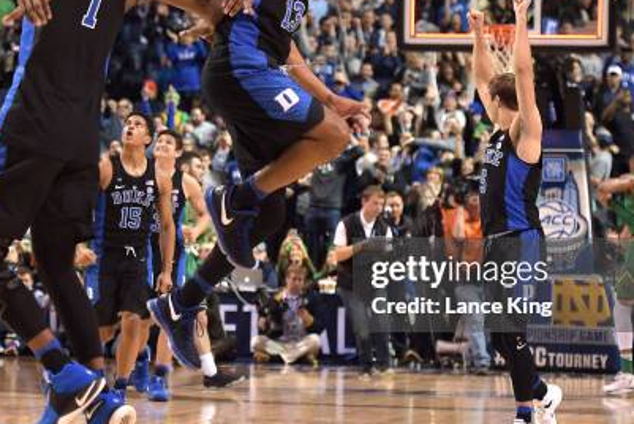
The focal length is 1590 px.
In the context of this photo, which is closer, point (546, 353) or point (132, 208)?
point (132, 208)

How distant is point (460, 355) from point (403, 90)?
399 cm

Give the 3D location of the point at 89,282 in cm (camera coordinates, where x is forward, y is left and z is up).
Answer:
(1285, 185, -57)

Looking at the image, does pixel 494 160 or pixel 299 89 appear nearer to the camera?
pixel 299 89

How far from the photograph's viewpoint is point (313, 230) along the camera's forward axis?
18.5 metres

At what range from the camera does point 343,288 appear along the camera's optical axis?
1666 cm

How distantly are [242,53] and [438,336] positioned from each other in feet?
33.1

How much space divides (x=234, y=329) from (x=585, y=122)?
446 centimetres

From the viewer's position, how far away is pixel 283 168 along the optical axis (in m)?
7.51

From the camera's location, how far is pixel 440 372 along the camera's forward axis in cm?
1653

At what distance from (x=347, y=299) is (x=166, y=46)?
250 inches

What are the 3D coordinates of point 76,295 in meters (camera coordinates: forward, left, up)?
(6.91, 1.05, -0.36)

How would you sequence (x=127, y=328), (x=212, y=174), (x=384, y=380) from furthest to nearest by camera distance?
(x=212, y=174)
(x=384, y=380)
(x=127, y=328)

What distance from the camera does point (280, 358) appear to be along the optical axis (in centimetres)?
1747

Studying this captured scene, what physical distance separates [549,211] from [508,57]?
164 centimetres

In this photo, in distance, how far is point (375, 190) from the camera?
16.2 metres

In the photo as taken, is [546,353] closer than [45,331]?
No

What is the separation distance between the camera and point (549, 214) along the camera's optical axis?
53.0 feet

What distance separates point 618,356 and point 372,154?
12.9 feet

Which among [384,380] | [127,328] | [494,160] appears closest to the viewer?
[494,160]

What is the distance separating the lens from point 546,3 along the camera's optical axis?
15837 millimetres

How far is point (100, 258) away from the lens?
12.6m

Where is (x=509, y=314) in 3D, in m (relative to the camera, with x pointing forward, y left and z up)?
(10.45, -1.26, -0.67)
